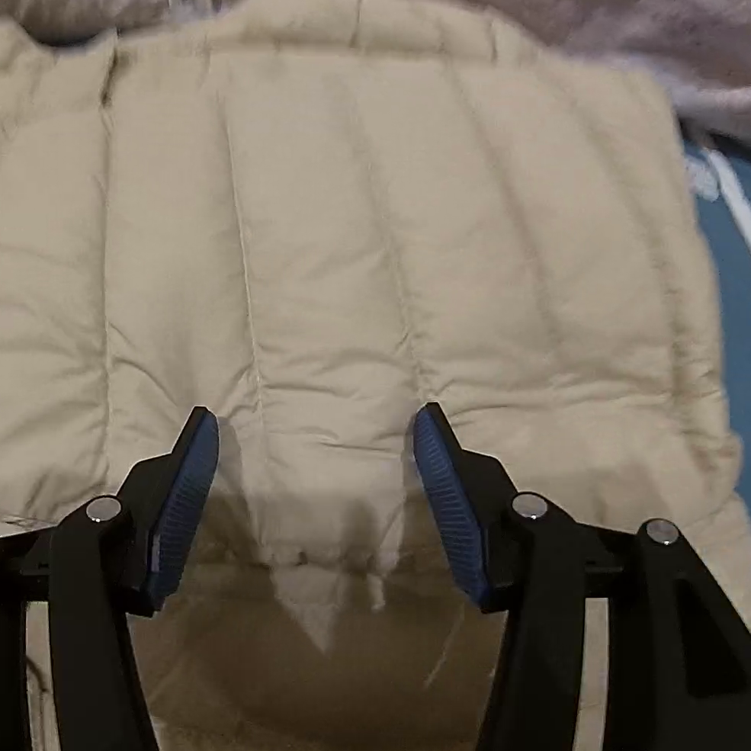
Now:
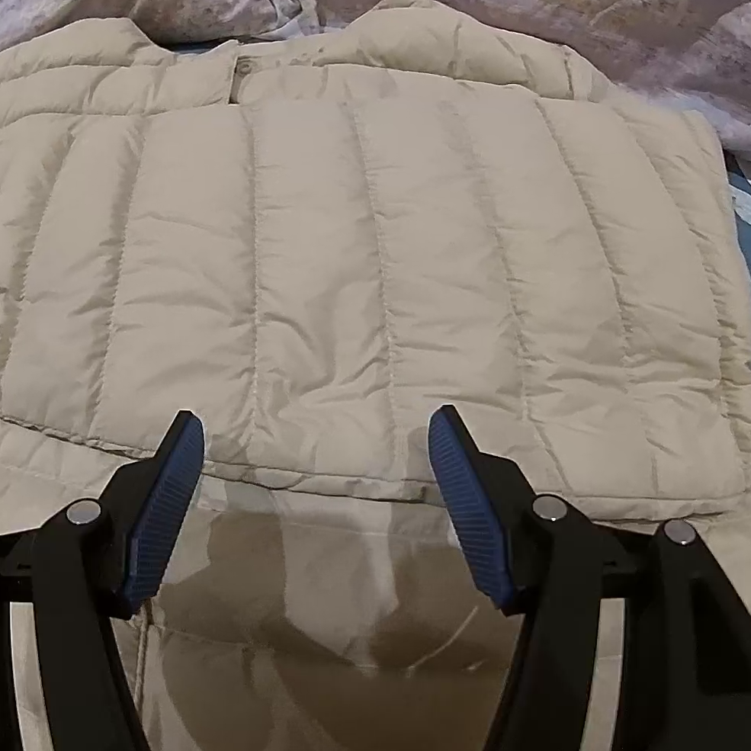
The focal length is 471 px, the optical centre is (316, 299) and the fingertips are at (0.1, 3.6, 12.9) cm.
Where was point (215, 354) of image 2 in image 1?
[64, 406]
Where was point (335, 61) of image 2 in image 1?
[219, 45]
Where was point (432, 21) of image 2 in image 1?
out of view
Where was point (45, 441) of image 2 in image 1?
out of view
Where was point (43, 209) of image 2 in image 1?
out of view
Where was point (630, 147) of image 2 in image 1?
[563, 119]
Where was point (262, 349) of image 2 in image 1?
[115, 400]
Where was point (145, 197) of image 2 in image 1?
out of view
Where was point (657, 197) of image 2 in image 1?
[594, 178]
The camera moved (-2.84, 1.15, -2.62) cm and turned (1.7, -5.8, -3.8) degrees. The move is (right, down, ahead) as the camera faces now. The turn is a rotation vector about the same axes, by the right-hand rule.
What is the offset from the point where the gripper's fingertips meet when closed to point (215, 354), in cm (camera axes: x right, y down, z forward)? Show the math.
Match in image 1: (64, 406)
Lens distortion: too large to triangulate
Depth by eye: about 14.7 cm
Right of the camera = (x - centre x) * depth / focal length = (215 - 316) * 14.7 / 471 = -3.2 cm
Down from the camera = (y - centre y) * depth / focal length = (354 - 299) * 14.7 / 471 = 1.7 cm
From the fingertips = (right, down, depth) - fingertips = (-3.2, 1.7, 14.7) - (0.1, 3.6, 12.9) = (-3.3, -1.9, 1.8) cm
Between the fingers? no
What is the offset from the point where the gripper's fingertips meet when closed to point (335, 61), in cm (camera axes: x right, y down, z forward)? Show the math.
Match in image 1: (219, 45)
Lens distortion: too large to triangulate
Depth by eye: about 23.0 cm
Right of the camera: about 1.0 cm
Down from the camera: about -12.8 cm
From the fingertips = (right, down, depth) - fingertips = (1.0, -12.8, 23.0) - (0.1, 3.6, 12.9) = (0.9, -16.4, 10.1) cm
Between the fingers? no
